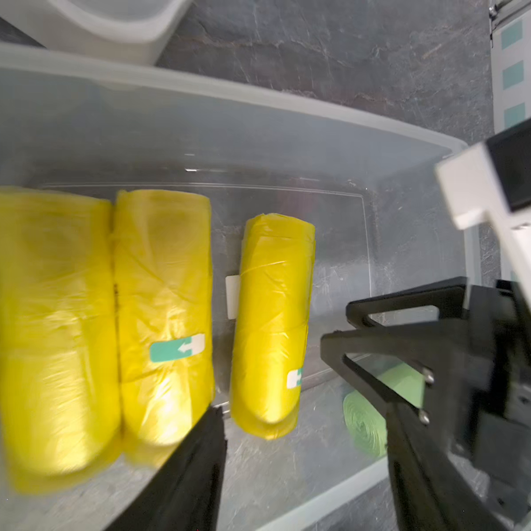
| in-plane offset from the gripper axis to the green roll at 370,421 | 55 millimetres to the right and 131 millimetres down |
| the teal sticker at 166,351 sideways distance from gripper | 68 millimetres to the left |
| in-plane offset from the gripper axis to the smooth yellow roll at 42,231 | 113 millimetres to the left and 40 millimetres up |
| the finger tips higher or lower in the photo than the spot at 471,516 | higher |
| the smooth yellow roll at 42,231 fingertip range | 133 millimetres |
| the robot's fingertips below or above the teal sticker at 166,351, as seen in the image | below |
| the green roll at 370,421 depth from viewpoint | 241 millimetres |
